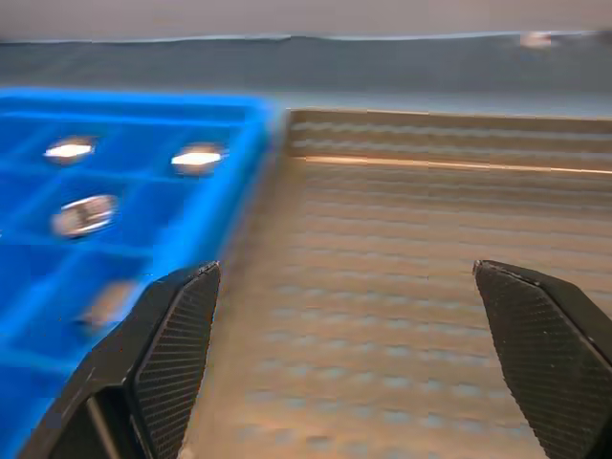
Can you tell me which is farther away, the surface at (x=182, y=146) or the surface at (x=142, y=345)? surface at (x=182, y=146)
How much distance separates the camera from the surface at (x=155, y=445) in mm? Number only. 63
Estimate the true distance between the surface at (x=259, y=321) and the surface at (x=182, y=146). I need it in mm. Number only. 143
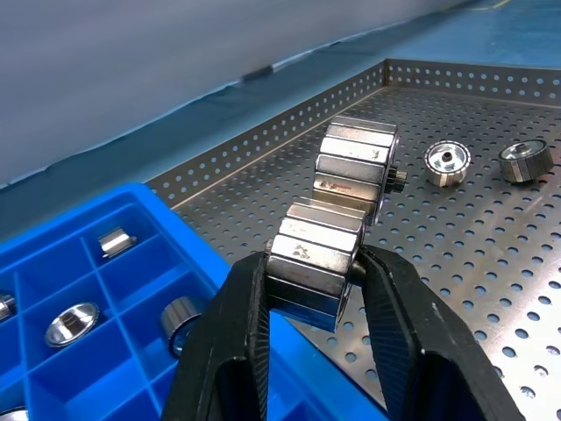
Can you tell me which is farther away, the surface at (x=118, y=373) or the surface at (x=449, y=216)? surface at (x=449, y=216)
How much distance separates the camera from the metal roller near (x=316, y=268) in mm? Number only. 91
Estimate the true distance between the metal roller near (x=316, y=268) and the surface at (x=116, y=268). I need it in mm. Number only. 213
